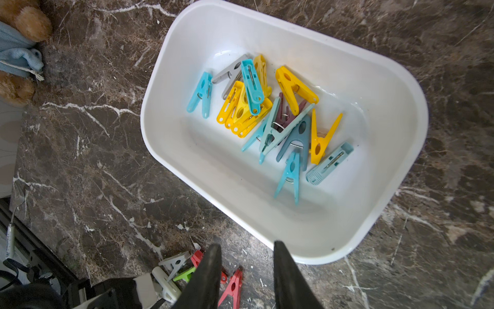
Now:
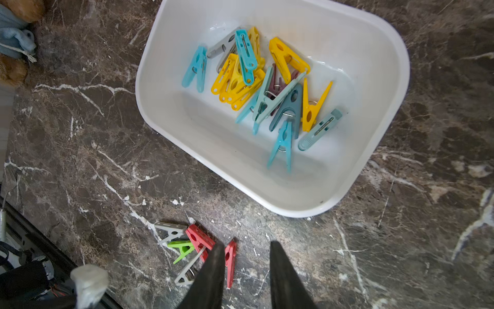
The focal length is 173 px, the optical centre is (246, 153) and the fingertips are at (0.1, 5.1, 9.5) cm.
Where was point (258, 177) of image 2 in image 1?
[263, 207]
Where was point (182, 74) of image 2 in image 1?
[187, 99]
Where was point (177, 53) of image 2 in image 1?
[182, 80]
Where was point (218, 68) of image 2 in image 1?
[224, 95]
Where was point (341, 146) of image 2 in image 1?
[353, 181]
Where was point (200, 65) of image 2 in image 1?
[205, 90]
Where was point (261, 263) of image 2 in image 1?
[268, 294]
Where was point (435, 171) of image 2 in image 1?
[452, 210]
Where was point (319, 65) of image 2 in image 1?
[328, 96]
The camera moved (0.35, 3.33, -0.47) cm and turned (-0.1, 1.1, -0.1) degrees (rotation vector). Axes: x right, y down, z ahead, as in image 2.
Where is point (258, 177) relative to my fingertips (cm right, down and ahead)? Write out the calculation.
Match in image 1: (263, 207)
Lens distortion: small
Corrected for the turn = (263, 207) rotated by (0.1, -1.1, 0.1) degrees = (260, 207)
Parallax in y = 207 - 177 = 30 px
Pixels from centre = 207 - 153 = 54 px
Depth = (focal length * move down - pixels from centre * move ahead) / parallax = (173 * 3.33 - 54 * (-0.47)) / 30 = (576.09 - (-25.38)) / 30 = 601.47 / 30 = 20.0 cm
Right of the camera ~ 1.4 cm
Down from the camera ~ 2.6 cm
From the fingertips = (right, down, depth) - fingertips = (1.4, 2.6, 20.0) - (0.1, 5.1, 9.5) = (1.3, -2.5, 10.5) cm
Would closing now pinch that exact spot? no
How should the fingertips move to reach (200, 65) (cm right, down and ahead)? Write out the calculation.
Match in image 1: (205, 90)
Lens distortion: small
Corrected for the turn = (205, 90) rotated by (0.1, -1.1, 0.1) degrees = (202, 89)
Parallax in y = 89 - 65 = 24 px
Pixels from centre = 89 - 153 = -64 px
Depth = (focal length * move down - pixels from centre * move ahead) / parallax = (173 * 3.33 - (-64) * (-0.47)) / 24 = (576.09 - 30.08) / 24 = 546.01 / 24 = 22.8 cm
Right of the camera ~ -6.0 cm
Down from the camera ~ -10.9 cm
From the fingertips = (right, down, depth) - fingertips = (-6.0, -10.9, 22.8) - (0.1, 5.1, 9.5) = (-6.1, -16.0, 13.3) cm
Would closing now pinch that exact spot? no
